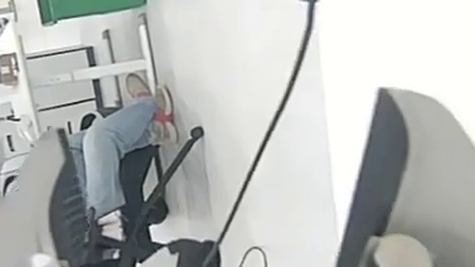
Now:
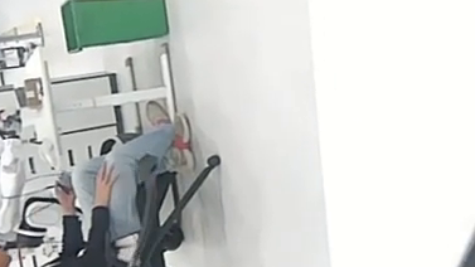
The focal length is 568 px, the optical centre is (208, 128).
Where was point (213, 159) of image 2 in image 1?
[196, 131]
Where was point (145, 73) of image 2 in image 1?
[123, 45]
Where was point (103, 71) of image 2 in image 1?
[80, 44]
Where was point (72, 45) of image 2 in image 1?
[46, 19]
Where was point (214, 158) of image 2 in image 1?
[197, 129]
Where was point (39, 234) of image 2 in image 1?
hidden
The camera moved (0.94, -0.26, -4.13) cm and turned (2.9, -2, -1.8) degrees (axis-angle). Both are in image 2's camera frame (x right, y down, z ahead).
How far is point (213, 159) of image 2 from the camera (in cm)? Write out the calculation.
Same point in image 1: (196, 131)
Lens distortion: small
With the camera's turn undone = (196, 131) rotated by (-2.9, 2, 1.8) degrees = (215, 160)
Parallax in x = 215 - 213 = 2 px, too small to triangulate
Depth ≈ 242.8 cm
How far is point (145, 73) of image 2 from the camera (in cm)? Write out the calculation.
Same point in image 1: (123, 45)
Lens distortion: small
With the camera's turn undone = (123, 45) rotated by (-2.9, 2, 1.8) degrees = (146, 72)
Parallax in x = 146 - 145 = 1 px, too small to triangulate
Depth ≈ 314.9 cm
